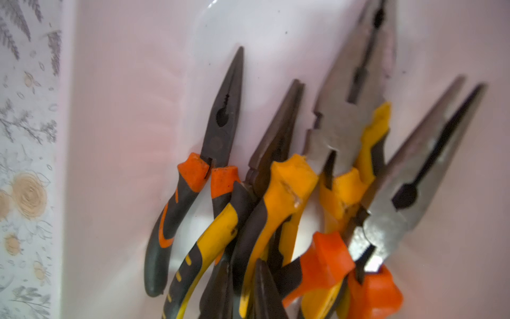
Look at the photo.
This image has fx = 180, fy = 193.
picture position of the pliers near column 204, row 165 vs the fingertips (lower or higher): higher
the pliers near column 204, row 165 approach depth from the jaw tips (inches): 1.3
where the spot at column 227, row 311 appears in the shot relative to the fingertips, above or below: below
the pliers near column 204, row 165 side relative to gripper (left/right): left
